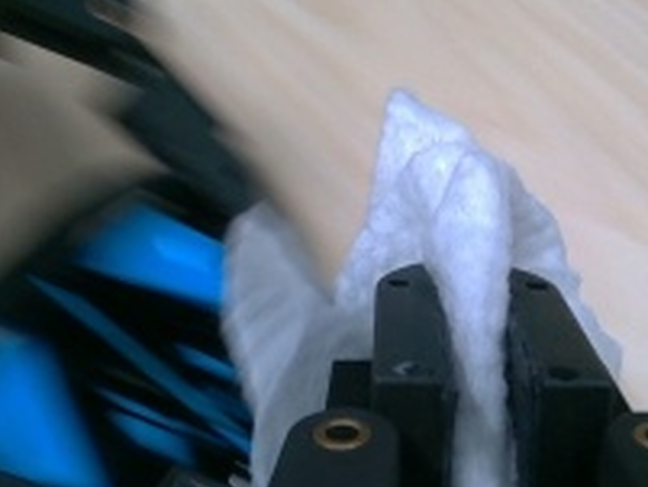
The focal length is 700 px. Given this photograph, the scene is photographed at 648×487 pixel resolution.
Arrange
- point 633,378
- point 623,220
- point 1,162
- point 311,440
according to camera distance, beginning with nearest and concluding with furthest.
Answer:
point 311,440 < point 633,378 < point 623,220 < point 1,162

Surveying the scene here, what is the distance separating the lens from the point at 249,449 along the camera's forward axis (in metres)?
0.097

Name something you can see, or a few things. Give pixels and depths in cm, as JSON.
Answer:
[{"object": "crumpled wipe", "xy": [465, 230], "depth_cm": 8.5}]

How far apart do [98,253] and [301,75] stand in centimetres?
8.9

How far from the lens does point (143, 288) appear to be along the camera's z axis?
0.431ft

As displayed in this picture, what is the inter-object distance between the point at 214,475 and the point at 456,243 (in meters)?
0.045

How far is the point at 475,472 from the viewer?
75 millimetres

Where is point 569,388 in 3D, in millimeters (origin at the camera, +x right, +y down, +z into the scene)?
(24, 14, 66)

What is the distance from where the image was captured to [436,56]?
19.9cm

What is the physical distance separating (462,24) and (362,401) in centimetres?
15.6

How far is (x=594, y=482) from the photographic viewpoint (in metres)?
0.067

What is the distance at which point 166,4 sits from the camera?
22.4 cm

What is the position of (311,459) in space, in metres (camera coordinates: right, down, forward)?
(-0.001, 0.019, 0.063)

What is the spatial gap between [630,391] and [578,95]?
0.279 feet

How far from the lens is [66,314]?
128 millimetres

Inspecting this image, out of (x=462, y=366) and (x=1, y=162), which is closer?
(x=462, y=366)

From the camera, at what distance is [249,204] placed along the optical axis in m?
0.139

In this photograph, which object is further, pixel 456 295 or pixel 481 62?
pixel 481 62
